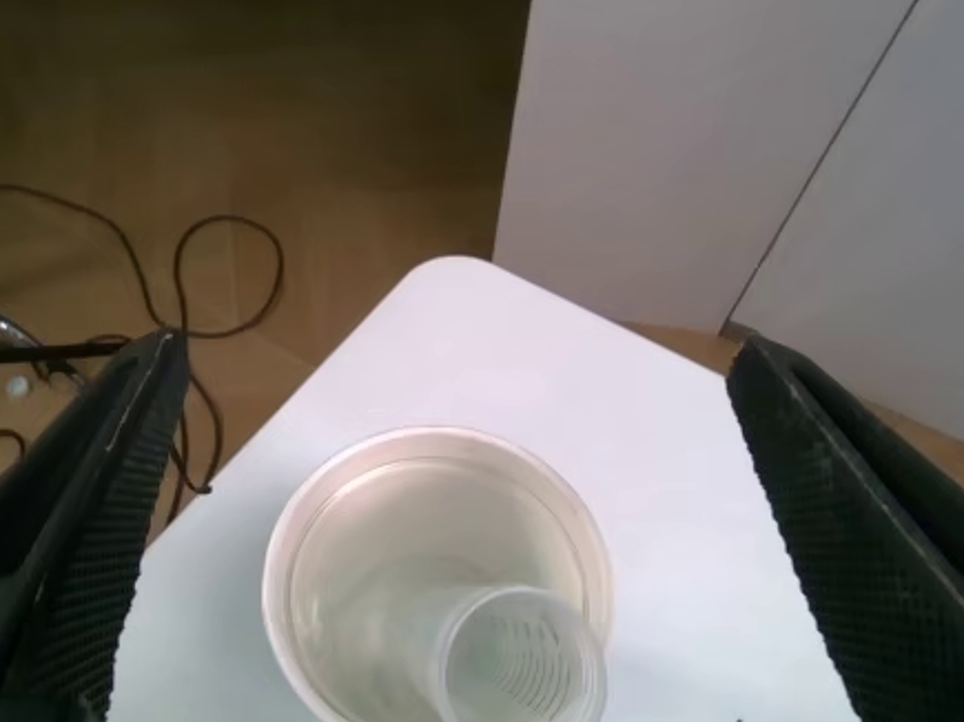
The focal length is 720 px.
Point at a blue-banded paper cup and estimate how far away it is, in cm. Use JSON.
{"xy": [437, 572], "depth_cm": 17.1}
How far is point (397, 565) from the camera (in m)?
0.17
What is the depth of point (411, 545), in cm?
17.3
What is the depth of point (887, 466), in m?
0.09
